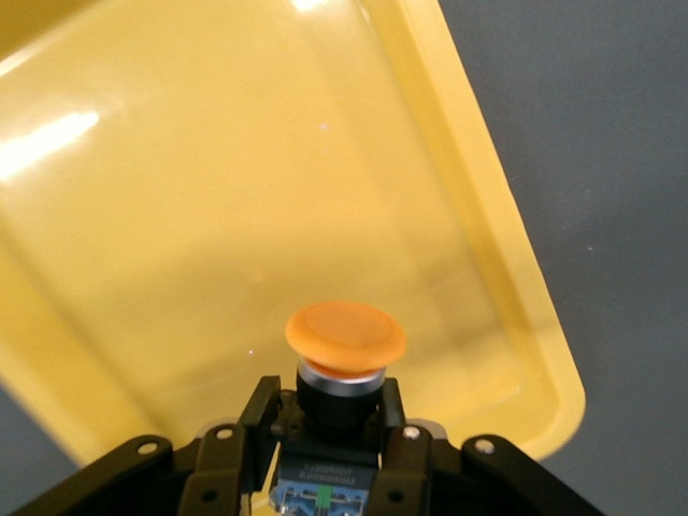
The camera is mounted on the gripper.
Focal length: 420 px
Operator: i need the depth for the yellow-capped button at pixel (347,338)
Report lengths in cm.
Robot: About 13.8 centimeters from the camera.
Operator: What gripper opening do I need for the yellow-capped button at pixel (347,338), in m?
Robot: It measures about 0.040 meters.
